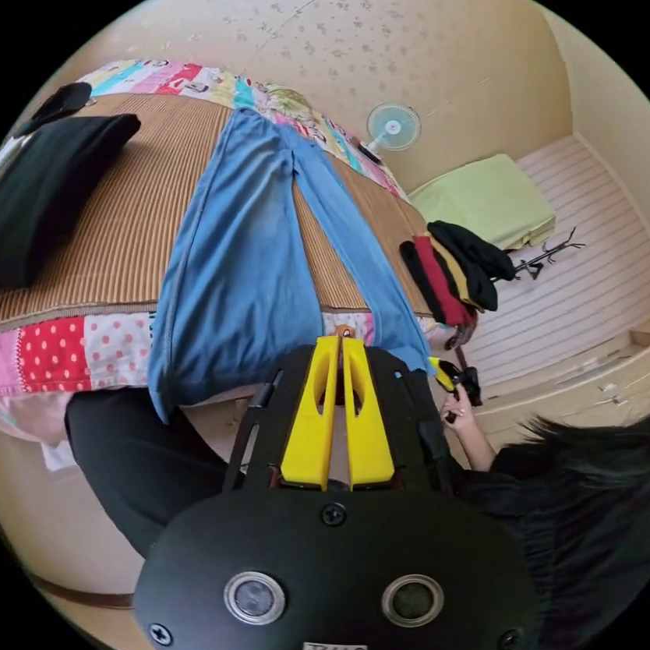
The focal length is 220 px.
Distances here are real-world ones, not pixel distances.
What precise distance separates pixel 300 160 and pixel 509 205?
6.980ft

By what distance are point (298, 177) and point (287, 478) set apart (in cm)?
67.1

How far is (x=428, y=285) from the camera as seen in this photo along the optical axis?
2.370 feet

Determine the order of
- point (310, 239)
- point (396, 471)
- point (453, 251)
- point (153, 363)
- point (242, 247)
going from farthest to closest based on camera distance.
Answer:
point (453, 251) → point (310, 239) → point (242, 247) → point (153, 363) → point (396, 471)

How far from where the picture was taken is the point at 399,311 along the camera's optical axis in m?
0.509

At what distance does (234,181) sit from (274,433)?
0.477 meters

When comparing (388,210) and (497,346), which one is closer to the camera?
(388,210)

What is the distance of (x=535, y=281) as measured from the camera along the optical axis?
165.9cm

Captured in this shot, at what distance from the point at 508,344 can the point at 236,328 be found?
274.4cm

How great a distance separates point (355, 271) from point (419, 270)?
379 millimetres

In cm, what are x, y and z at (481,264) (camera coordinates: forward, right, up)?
(64.3, 54.5, 22.7)

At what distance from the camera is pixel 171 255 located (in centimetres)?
25.9

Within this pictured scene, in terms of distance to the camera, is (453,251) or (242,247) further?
(453,251)

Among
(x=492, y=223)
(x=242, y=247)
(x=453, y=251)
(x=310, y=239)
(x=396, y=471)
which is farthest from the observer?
(x=492, y=223)

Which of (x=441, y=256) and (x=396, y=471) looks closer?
(x=396, y=471)

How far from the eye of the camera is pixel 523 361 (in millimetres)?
1812

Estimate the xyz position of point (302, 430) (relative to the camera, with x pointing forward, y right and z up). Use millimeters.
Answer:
(71, -9, -36)

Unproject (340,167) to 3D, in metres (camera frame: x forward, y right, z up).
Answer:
(0.808, 0.050, 0.673)

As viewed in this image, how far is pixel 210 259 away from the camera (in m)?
0.277

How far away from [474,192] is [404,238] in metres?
1.682

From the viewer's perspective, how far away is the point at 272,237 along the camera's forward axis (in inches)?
14.93

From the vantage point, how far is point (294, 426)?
72 millimetres

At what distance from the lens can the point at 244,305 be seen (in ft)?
0.937
